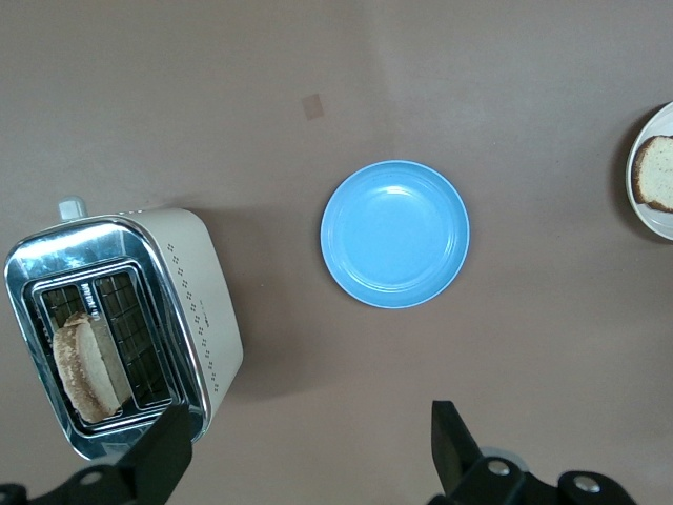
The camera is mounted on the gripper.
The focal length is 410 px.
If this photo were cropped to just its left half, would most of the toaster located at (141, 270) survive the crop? yes
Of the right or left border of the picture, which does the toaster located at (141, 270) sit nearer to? left
